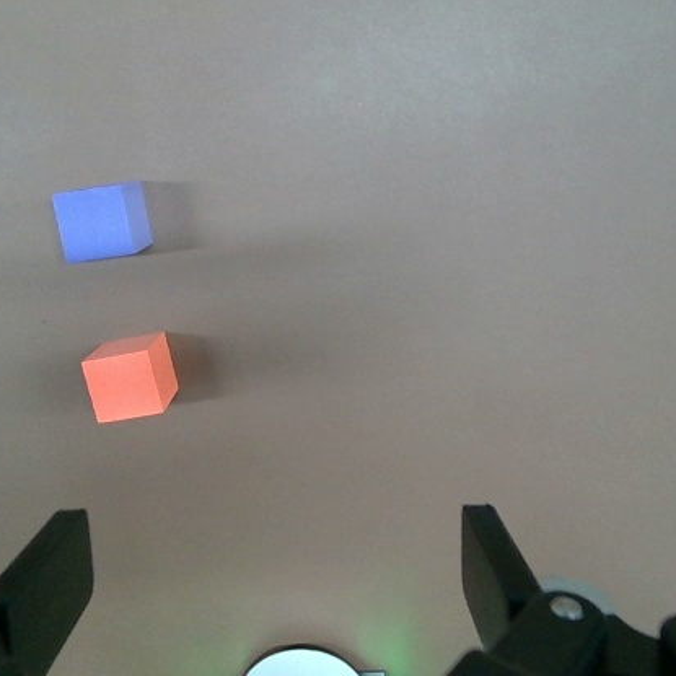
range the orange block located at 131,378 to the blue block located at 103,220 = 5.6 inches
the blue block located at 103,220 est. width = 3.0 inches
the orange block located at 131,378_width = 3.0 inches
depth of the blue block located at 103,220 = 20.7 inches
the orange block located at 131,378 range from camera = 22.0 inches
